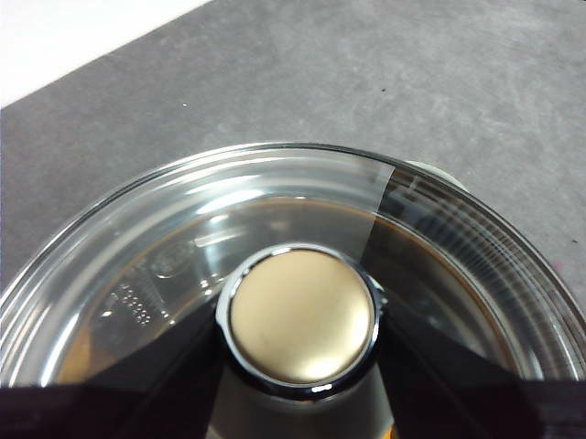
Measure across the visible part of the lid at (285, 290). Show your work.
True size ~ 21.4 cm
Endpoints: (7, 290), (566, 290)
Size in the image = 566 - 7 = 559 px
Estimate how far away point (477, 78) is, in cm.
50.6
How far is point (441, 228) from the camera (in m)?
0.185
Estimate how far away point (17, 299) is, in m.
0.160
